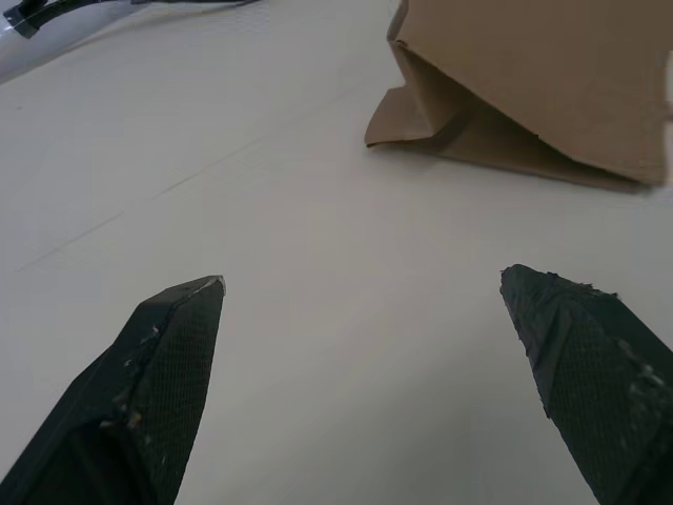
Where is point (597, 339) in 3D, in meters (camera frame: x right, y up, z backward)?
(0.043, -0.014, -0.068)

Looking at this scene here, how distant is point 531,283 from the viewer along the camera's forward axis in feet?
0.292

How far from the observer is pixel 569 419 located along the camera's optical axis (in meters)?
0.076

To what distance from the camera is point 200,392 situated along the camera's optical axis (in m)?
0.082

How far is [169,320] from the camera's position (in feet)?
0.231

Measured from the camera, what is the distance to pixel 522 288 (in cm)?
9.2

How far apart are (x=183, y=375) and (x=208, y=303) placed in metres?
0.019

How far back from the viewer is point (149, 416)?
0.062 meters

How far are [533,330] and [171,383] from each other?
0.071 meters

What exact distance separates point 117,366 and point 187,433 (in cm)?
2.2

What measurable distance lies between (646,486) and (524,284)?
0.138 ft

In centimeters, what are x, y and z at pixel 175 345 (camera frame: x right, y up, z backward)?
(-2.8, -1.6, -7.1)

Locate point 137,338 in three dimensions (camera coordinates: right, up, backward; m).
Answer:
(-0.033, -0.014, -0.068)

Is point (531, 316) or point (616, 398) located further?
point (531, 316)

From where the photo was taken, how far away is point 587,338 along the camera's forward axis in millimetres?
70

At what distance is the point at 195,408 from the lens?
0.080 m

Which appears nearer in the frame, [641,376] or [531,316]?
[641,376]

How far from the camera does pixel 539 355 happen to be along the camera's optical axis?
84mm
